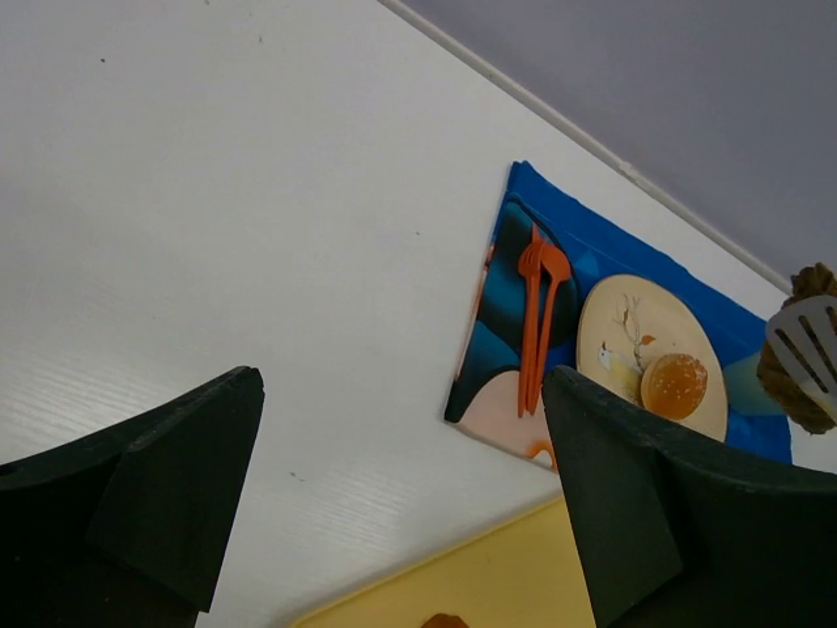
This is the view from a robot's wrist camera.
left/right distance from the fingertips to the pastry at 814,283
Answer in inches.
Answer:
Something like 9.3 inches to the right.
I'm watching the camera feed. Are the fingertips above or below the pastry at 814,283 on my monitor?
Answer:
The fingertips appear below the pastry at 814,283 in the picture.
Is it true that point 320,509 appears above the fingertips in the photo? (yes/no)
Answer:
No.
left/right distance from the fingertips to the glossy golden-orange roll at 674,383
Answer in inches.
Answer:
Something like 9.3 inches to the right.
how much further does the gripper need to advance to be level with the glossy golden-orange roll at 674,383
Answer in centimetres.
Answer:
I'd say 16.5 centimetres.
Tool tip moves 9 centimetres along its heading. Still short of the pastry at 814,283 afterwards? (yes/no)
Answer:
yes
